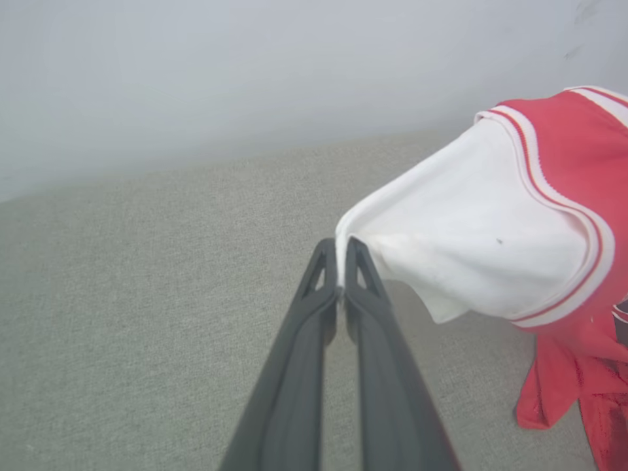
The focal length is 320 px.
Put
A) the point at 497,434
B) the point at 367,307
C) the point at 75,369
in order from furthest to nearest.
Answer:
1. the point at 75,369
2. the point at 497,434
3. the point at 367,307

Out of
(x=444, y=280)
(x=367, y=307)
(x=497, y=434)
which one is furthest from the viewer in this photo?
(x=497, y=434)

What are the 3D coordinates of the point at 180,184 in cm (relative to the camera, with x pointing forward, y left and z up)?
(38.9, 15.4, 5.9)

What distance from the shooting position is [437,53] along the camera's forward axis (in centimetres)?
53.3

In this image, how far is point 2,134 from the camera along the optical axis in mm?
485

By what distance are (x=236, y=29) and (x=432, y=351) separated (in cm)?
47.1

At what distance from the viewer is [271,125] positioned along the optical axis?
22.69 inches

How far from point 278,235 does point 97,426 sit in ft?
0.64

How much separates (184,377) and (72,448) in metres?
0.08

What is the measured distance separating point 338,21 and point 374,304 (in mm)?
511

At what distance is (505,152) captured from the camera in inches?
5.02

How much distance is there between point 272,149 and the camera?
0.61m

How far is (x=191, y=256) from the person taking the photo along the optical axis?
0.31m

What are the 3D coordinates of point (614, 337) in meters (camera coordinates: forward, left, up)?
(0.198, -0.211, -0.073)

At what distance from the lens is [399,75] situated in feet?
1.81

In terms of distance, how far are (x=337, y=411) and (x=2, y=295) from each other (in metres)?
0.31

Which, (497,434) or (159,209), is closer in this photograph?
(497,434)

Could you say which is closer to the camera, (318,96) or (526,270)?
(526,270)

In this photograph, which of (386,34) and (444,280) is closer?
(444,280)

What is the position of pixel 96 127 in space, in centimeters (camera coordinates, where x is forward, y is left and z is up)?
(51.0, 32.8, 16.3)

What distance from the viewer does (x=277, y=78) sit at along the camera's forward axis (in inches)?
20.14

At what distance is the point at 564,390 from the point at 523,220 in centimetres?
18.9

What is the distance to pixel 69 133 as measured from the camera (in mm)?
508
